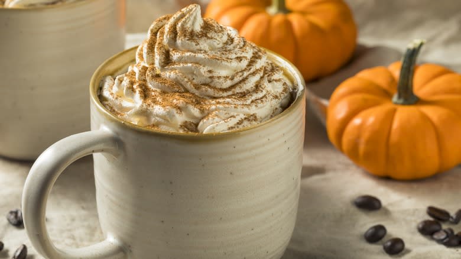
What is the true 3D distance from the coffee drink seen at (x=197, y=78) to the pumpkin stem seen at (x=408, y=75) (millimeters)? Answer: 158 millimeters
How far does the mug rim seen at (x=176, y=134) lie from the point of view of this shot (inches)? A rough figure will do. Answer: 15 inches
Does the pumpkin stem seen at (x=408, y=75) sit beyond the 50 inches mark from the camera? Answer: no
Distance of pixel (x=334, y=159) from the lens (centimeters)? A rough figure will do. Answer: 54 centimeters
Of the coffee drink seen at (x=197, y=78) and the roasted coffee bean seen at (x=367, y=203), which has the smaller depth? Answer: the coffee drink
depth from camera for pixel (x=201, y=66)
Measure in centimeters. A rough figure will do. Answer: 41 centimeters
